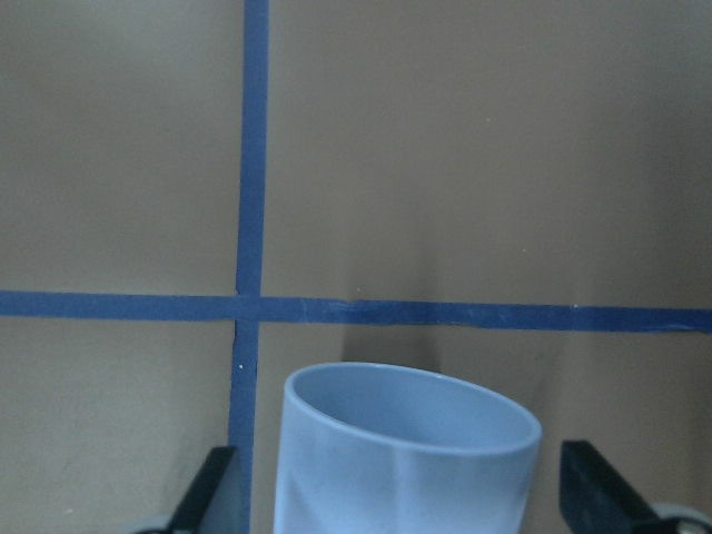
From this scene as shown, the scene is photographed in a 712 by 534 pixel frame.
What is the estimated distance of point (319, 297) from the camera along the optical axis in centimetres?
20.5

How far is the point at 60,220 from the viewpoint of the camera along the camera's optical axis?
8.11 inches

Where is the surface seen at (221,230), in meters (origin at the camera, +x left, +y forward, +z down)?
(0.054, 0.206, -0.015)

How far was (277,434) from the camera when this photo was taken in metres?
0.203

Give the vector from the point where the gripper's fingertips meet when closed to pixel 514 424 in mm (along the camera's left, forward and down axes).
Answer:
(-45, 28, -1)

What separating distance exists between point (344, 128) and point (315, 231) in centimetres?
4.3

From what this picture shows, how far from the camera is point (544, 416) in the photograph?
0.203m

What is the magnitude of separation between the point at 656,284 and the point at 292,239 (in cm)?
14.7

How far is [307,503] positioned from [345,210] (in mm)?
109

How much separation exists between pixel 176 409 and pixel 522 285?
0.476ft

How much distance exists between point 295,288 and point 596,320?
0.395ft

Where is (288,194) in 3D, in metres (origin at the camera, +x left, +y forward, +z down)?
(0.028, 0.207, -0.030)

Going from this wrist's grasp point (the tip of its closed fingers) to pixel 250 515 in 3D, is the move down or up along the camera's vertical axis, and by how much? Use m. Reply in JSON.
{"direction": "down", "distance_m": 0.038}

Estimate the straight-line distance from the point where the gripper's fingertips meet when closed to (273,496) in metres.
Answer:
0.068

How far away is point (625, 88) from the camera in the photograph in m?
0.209

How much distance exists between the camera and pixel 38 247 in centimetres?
20.5

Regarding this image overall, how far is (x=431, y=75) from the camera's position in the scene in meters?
0.209

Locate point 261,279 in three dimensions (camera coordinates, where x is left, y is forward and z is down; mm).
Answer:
(38, 205, 4)

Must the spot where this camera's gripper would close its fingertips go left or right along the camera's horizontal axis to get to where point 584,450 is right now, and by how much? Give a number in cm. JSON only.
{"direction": "right", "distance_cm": 4.8}

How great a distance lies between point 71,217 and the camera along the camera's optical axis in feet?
0.676

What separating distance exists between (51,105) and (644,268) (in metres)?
0.247

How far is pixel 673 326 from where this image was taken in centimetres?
20.5
